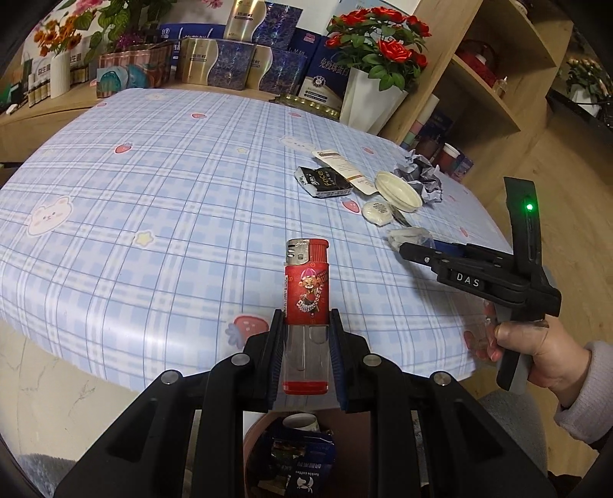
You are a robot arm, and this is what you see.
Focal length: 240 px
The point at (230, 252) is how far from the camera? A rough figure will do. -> ~19 cm.
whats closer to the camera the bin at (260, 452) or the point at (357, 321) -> The point at (357, 321).
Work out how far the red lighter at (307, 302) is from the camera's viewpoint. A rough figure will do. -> ~12 cm.
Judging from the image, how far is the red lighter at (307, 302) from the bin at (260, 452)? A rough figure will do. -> ~40 cm.
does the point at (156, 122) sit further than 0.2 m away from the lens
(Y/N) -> Y.
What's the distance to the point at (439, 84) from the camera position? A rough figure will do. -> ~67 cm.
